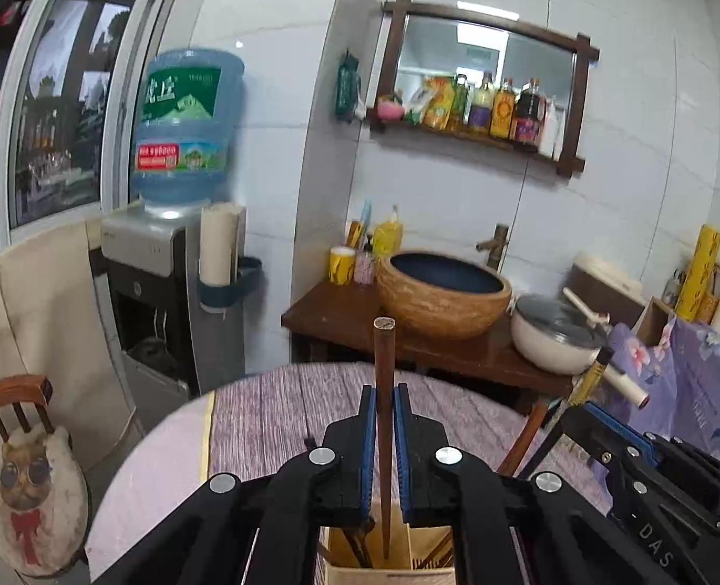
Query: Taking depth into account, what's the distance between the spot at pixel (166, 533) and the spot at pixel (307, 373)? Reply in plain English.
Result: roughly 57.7cm
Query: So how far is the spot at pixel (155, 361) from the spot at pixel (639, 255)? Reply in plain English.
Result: Somewhere around 168.6cm.
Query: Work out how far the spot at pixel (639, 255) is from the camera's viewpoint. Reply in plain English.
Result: 87.5cm, roughly.
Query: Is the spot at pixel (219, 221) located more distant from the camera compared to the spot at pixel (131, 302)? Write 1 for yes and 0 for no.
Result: 0
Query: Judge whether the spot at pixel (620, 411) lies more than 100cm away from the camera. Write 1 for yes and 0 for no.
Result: 0
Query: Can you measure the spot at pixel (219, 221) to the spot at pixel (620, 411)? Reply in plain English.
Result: I'd say 103.4cm.
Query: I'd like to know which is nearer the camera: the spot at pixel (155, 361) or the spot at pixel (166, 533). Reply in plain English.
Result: The nearer one is the spot at pixel (166, 533).
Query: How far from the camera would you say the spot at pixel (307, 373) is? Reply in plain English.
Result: Estimated at 60.9cm.
